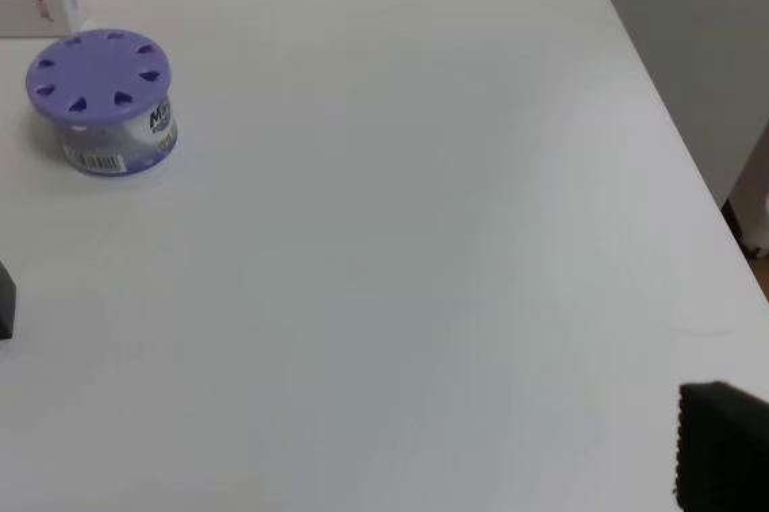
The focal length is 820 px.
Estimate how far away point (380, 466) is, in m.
0.372
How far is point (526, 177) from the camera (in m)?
0.496
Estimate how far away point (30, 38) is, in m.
0.540
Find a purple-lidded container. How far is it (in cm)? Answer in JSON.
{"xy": [102, 103], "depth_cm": 43.9}
